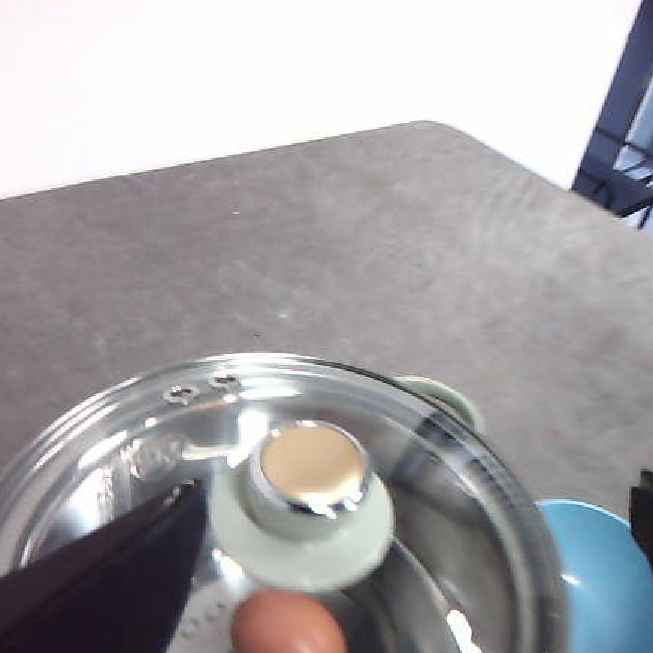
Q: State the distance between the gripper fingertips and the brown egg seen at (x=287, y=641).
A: 0.223 m
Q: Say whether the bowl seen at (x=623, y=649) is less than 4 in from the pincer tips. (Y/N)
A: Y
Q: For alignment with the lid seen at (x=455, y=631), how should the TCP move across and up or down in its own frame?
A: right by 0.016 m / down by 0.174 m
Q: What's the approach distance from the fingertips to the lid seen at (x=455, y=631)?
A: 0.164 m
